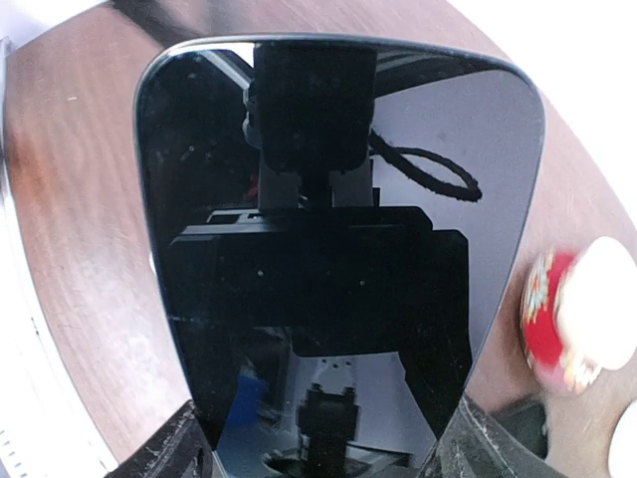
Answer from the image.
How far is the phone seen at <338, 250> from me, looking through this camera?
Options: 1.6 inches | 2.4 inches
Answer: 2.4 inches
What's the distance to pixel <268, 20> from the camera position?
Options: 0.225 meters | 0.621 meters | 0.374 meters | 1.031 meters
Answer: 0.374 meters
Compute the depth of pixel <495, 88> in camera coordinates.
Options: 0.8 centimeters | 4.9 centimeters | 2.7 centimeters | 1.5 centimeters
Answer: 4.9 centimeters
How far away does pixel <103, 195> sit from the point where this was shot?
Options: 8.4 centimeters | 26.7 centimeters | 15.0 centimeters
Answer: 26.7 centimeters
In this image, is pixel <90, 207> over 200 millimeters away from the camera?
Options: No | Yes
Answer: Yes
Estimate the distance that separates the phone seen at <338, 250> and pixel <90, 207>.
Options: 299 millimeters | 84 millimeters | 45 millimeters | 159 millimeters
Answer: 299 millimeters
